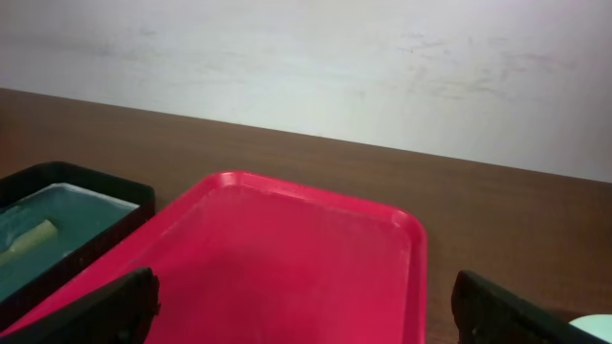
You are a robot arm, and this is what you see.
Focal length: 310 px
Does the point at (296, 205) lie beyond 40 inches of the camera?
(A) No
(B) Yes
A

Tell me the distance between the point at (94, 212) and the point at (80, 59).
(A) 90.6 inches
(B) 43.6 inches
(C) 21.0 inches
C

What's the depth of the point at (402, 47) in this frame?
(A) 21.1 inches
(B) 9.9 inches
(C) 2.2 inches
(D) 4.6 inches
A

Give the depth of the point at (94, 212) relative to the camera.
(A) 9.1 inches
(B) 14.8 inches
B

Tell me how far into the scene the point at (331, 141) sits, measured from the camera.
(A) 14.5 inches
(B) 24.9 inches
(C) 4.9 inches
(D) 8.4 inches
B

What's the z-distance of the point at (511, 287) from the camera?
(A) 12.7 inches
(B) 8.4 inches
A

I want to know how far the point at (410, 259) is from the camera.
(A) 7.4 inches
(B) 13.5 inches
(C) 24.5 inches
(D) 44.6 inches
B

